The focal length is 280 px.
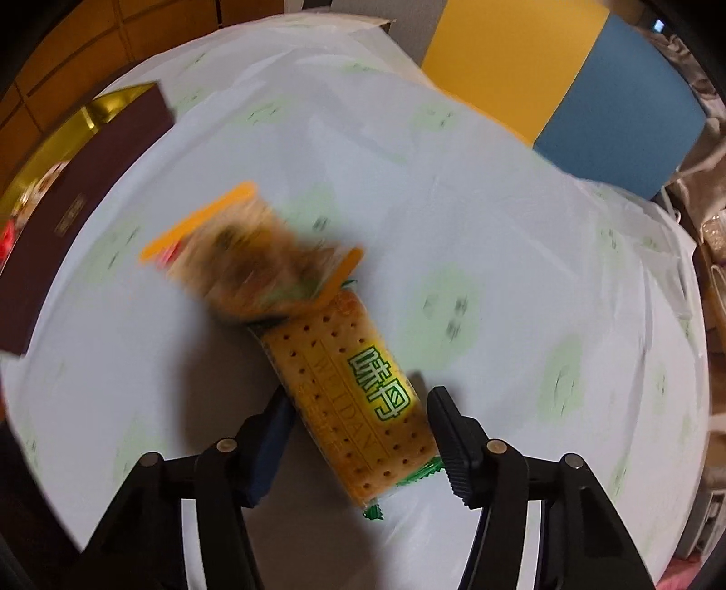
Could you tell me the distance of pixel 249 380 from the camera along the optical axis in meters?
0.121

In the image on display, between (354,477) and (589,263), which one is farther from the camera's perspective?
(589,263)

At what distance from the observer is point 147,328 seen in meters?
0.120

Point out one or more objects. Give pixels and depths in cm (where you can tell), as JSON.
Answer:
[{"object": "cracker pack", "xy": [354, 386], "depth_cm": 10.9}, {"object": "orange packet", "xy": [254, 263]}]

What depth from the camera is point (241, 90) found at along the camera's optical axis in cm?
19.5

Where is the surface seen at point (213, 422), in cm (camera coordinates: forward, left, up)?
(11.2, 7.0, -5.0)

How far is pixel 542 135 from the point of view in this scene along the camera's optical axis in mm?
502

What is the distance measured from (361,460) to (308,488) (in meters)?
0.035

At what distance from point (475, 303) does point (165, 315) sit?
171mm

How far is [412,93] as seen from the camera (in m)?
0.213

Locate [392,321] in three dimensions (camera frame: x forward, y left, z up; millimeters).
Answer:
(139, -16, -2)

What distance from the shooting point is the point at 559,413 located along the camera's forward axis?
13.3cm

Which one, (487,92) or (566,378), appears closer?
(566,378)

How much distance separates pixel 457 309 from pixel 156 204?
0.682 ft

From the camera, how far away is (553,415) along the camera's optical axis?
5.22 inches

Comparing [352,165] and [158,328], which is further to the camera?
[352,165]

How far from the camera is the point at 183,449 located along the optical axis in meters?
0.105

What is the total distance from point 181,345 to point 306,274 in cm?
7.5
